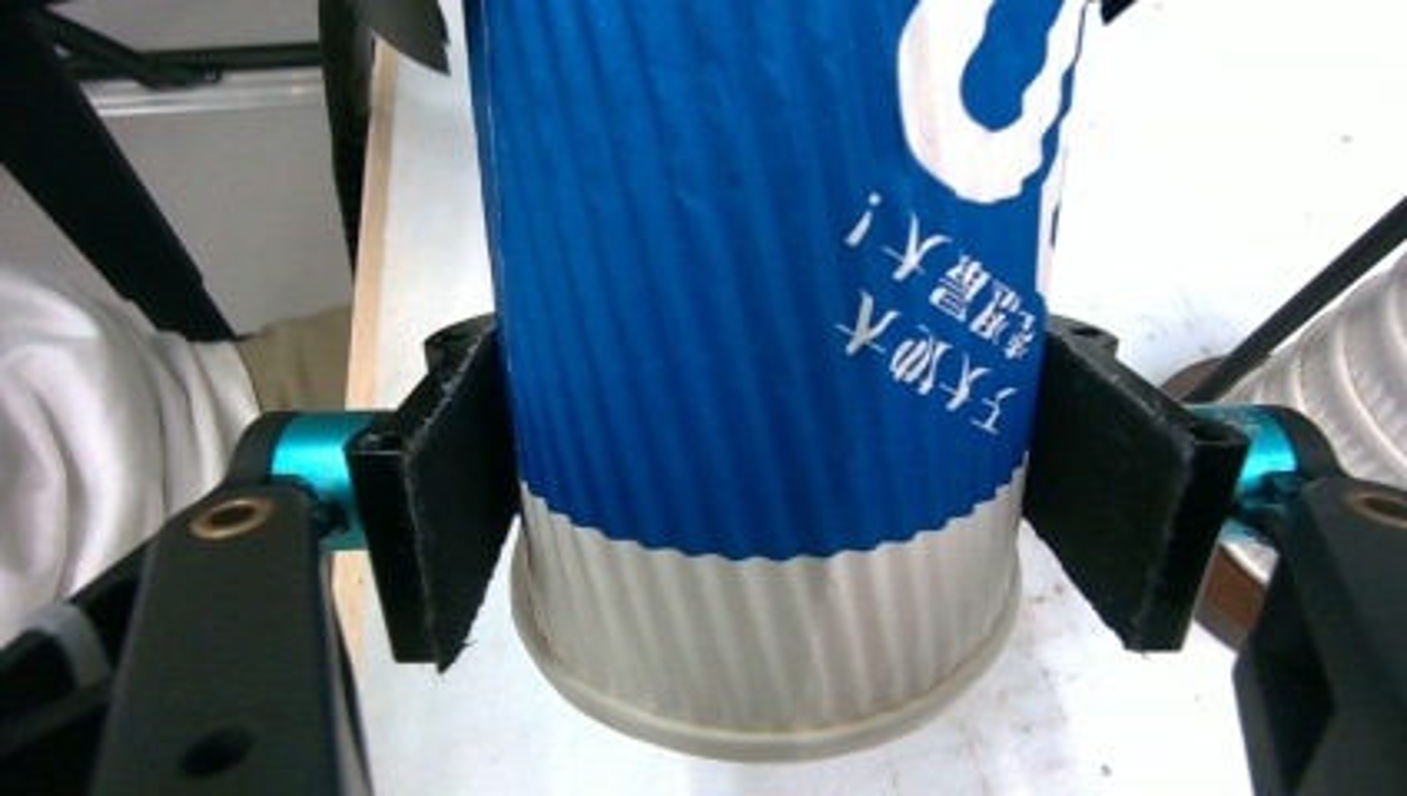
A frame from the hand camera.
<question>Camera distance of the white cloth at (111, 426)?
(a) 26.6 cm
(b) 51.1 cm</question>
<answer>a</answer>
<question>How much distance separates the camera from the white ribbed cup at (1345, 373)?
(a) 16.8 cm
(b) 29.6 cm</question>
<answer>a</answer>
